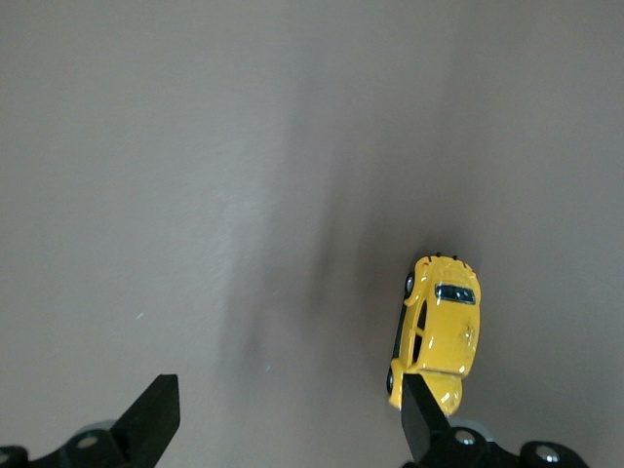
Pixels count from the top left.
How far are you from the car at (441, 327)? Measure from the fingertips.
11.1 cm.
